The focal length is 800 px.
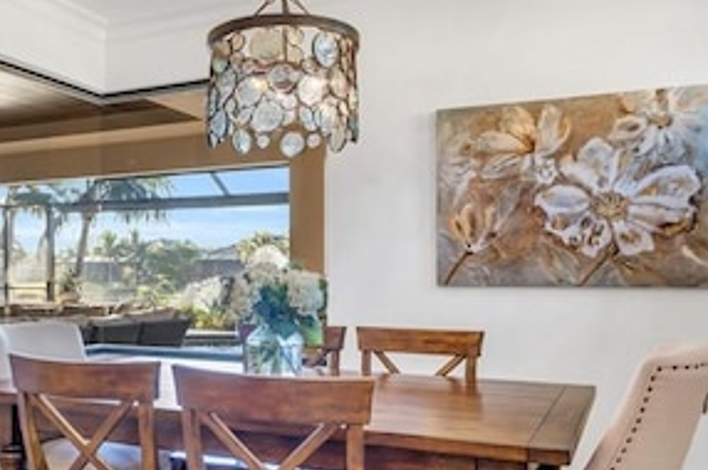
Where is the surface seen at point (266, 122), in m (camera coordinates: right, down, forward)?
(-0.28, -0.35, 2.50)

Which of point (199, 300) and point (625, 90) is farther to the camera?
point (199, 300)

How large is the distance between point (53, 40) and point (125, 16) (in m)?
0.48

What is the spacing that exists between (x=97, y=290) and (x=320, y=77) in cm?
284

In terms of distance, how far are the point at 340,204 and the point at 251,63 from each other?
6.22 feet

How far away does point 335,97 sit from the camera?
254cm

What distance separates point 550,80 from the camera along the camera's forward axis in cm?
398

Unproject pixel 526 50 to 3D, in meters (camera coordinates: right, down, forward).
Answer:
(0.79, -0.87, 4.03)

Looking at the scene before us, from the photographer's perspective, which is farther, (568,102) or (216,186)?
(216,186)

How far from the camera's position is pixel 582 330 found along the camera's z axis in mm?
3840

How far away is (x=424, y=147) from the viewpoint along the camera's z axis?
4174 millimetres

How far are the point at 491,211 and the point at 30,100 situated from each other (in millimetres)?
2608

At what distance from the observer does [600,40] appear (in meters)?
3.92

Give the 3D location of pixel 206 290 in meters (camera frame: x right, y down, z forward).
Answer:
(-0.92, 0.35, 4.85)

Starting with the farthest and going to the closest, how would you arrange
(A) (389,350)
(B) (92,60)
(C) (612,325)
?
1. (B) (92,60)
2. (C) (612,325)
3. (A) (389,350)

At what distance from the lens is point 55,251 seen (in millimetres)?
4561

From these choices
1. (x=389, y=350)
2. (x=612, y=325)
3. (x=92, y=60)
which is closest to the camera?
(x=389, y=350)

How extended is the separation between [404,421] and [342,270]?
2210 mm

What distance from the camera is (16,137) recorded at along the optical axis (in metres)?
4.33

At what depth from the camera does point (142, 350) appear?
4842 mm

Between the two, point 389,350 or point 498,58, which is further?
point 498,58

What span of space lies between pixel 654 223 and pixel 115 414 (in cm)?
265

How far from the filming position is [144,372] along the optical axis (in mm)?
1927
